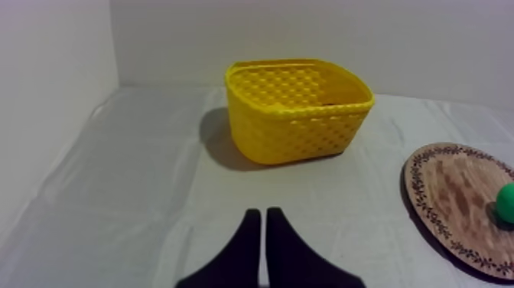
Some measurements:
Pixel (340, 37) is 5 inches above the work surface.
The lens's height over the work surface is 11 inches.
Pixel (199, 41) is 4 inches above the work surface.
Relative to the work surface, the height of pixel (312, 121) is 3 inches.
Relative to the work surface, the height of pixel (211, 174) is 0 inches.
